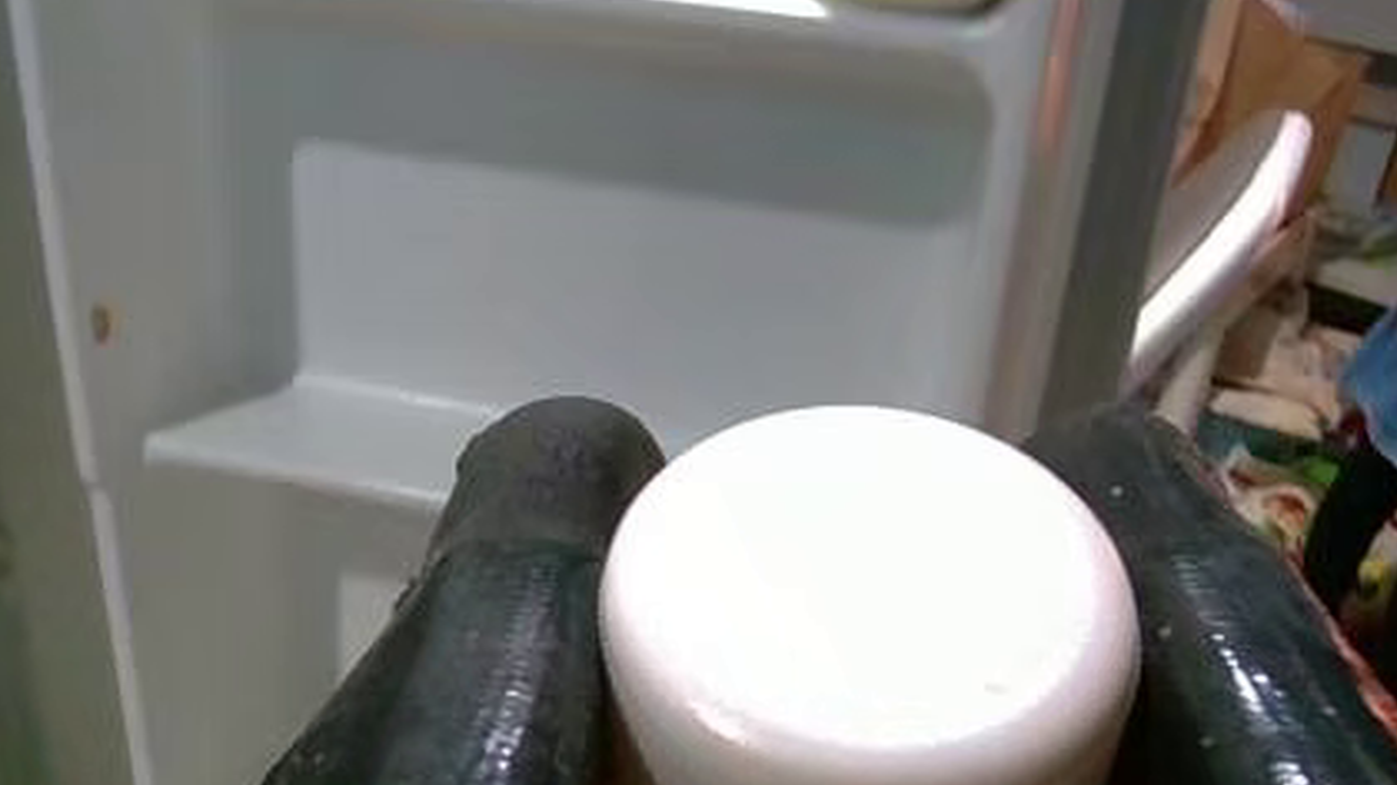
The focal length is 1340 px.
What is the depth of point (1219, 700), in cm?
6.4
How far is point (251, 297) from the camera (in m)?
0.578
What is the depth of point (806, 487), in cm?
7.3
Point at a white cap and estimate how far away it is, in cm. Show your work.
Location: (869, 630)
Endpoints: (617, 693), (1129, 693)
Size in the image = 1129 - 617 = 512 px
Physical size ≈ 2.5 cm
Distance = focal length × physical size / size in the image = 1340 × 2.5 / 512 = 6.5 cm
